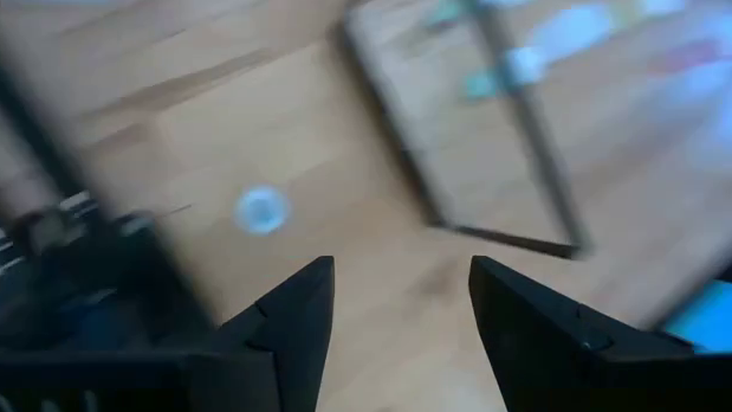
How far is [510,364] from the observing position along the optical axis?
0.08 metres

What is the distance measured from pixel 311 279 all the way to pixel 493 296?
0.135ft

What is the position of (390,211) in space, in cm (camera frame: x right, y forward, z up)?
(2.4, 36.4, -0.5)

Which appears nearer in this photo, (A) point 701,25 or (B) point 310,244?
(B) point 310,244

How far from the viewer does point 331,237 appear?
1.138 feet

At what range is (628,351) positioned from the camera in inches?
2.20

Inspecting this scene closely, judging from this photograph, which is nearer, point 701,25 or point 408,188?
point 408,188

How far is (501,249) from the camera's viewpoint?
408 millimetres

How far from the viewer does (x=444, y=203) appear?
0.33 meters

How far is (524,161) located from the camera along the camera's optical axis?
1.176ft

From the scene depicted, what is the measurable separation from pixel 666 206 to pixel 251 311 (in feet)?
1.91

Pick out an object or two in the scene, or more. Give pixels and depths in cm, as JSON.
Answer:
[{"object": "loose bottle", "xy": [260, 210], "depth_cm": 32.5}]

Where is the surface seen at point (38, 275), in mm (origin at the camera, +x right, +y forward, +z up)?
(-223, 257, -47)

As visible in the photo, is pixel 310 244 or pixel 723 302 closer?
pixel 310 244

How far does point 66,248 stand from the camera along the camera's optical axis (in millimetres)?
264

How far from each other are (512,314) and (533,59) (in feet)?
0.84

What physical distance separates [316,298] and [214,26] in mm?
299

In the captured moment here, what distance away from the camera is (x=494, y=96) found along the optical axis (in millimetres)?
342
